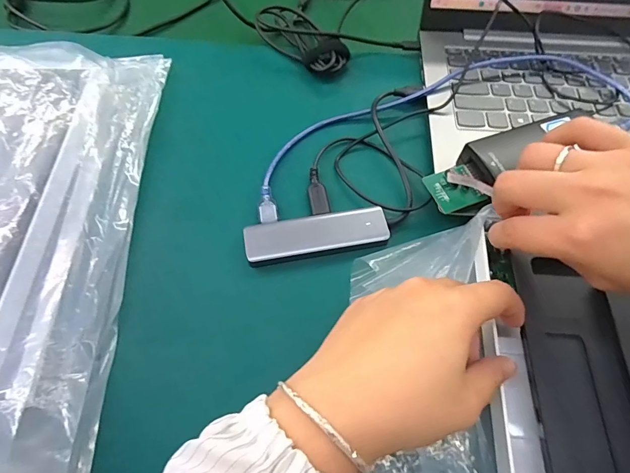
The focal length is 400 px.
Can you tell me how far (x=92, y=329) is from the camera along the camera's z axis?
10.08 inches

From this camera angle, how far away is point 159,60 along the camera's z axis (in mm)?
368

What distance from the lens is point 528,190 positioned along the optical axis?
0.717 feet

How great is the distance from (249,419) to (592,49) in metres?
0.45

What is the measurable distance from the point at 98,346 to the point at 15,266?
68mm

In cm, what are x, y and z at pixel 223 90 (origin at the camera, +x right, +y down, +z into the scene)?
(-8.3, -13.2, 36.3)

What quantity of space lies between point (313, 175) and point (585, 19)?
1.035ft

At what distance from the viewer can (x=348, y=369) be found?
0.18 metres

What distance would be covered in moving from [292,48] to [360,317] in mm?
294

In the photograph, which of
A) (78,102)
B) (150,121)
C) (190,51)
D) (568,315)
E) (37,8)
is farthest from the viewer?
(37,8)

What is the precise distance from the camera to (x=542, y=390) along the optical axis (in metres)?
0.23

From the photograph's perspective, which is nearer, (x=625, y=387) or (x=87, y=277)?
(x=625, y=387)

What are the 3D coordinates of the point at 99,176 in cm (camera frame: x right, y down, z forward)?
(-15.8, -4.4, 29.5)

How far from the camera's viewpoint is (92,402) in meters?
0.24

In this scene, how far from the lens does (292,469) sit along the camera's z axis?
0.516 feet

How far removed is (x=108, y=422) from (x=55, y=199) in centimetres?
14.7

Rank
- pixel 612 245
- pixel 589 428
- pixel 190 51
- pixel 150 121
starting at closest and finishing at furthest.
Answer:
1. pixel 612 245
2. pixel 589 428
3. pixel 150 121
4. pixel 190 51

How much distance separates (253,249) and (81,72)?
197mm

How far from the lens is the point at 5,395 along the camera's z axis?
217mm

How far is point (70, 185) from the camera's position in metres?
0.28

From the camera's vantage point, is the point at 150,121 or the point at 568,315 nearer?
the point at 568,315

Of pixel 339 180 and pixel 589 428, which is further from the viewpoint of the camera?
pixel 339 180

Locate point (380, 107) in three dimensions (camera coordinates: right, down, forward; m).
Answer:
(0.057, -0.113, 0.352)
